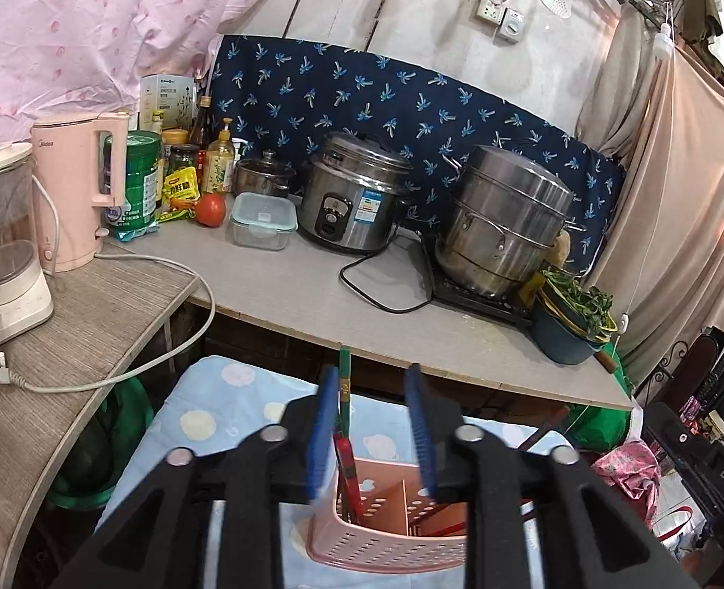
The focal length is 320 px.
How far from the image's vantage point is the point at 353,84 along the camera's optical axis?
0.789 meters

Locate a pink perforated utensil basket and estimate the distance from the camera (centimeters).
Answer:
[387, 545], 18.9 centimeters

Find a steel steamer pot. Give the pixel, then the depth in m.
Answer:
(502, 221), 0.610 m

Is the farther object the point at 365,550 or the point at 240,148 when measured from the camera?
the point at 240,148

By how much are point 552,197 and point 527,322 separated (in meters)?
0.309

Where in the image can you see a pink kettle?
[80, 190]

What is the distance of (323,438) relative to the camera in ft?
0.273

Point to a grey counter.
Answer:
(319, 284)

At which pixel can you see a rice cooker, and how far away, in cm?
(353, 193), 67.6 cm

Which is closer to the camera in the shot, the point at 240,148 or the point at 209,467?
the point at 209,467

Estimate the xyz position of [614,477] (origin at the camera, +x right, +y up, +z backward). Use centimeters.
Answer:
(80.8, -60.1, -66.2)

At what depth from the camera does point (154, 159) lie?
0.482 metres

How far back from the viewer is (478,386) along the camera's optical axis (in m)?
0.706

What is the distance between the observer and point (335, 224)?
2.318 feet

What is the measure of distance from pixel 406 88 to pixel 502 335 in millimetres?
721

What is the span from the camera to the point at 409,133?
0.853m

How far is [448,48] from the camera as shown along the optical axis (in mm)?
787

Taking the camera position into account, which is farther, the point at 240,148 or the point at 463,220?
the point at 240,148

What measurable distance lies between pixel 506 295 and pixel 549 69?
33.50 inches

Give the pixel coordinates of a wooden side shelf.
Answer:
(59, 326)

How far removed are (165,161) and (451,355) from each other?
79.7cm

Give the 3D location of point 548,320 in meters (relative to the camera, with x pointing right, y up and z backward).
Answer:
(0.430, -0.061, -0.649)

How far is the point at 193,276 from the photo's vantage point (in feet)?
1.535
